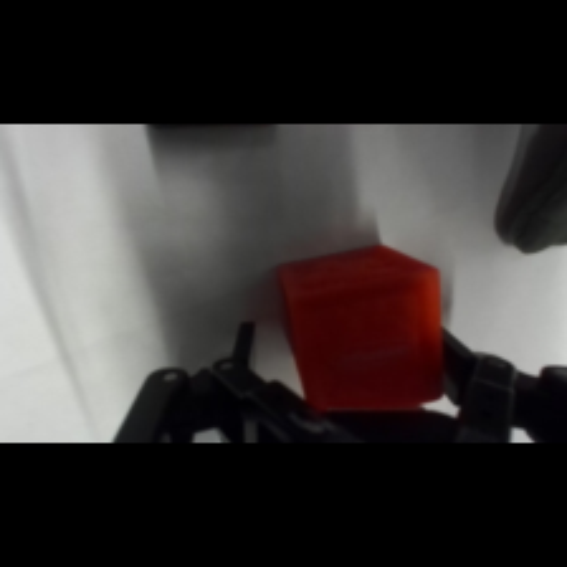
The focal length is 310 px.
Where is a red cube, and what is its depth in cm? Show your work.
Pixel: (365, 325)
Edges: (293, 343), (438, 320)
Apparent size = √((438 − 293)² + (343 − 320)²) = 147 px
Physical size ≈ 5.4 cm
Depth = focal length × physical size / apparent size = 310 × 5.4 / 147 = 11.4 cm
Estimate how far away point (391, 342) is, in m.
0.113
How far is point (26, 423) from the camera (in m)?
0.160
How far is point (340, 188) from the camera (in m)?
0.140
